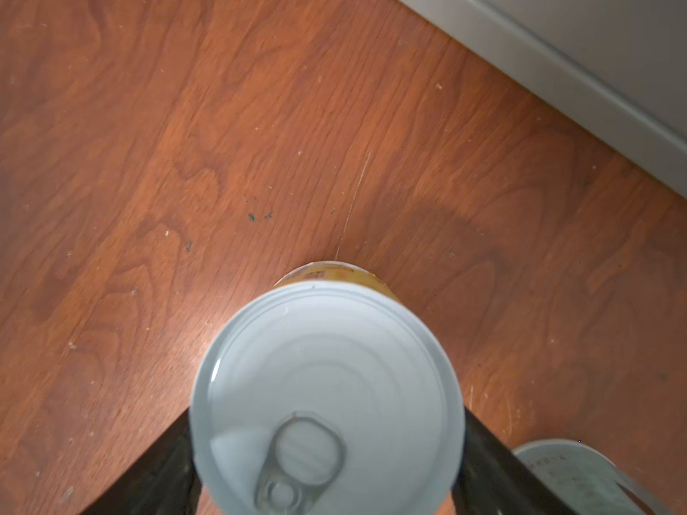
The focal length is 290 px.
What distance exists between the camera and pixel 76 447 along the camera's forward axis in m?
0.143

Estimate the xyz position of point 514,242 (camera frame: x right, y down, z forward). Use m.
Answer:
(0.079, -0.007, 0.141)

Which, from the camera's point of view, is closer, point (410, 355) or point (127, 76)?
point (410, 355)

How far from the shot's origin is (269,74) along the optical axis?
0.134 meters

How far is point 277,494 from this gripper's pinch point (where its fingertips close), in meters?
0.023

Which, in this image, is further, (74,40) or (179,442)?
(74,40)

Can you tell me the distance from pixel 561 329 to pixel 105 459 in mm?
236

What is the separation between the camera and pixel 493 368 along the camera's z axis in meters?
0.145

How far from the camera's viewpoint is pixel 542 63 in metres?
0.121

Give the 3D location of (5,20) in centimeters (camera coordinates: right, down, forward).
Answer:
(-16.9, -11.1, 12.9)

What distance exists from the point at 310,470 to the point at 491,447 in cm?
4.6

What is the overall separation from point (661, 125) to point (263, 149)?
16.0 centimetres

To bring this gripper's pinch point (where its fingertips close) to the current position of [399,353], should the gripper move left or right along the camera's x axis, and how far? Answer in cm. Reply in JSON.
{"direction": "right", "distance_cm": 2.3}

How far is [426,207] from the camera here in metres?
0.139

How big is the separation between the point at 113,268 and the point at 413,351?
14.8 cm

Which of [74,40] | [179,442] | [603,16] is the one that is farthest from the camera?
[74,40]

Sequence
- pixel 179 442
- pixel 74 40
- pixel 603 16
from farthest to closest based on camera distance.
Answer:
pixel 74 40, pixel 603 16, pixel 179 442

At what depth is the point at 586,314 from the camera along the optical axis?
14.4cm

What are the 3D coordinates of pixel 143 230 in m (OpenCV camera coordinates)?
(-0.100, -0.013, 0.137)

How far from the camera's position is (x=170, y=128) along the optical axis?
134mm

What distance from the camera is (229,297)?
0.140 metres

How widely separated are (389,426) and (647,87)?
13.9 cm

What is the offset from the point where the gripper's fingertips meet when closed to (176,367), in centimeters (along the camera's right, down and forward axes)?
(-7.7, 0.4, 4.7)

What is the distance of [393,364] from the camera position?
0.078 m

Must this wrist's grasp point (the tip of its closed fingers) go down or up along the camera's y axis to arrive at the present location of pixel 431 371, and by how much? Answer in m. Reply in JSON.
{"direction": "up", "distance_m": 0.021}

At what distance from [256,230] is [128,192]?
0.067m

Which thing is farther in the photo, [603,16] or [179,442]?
[603,16]
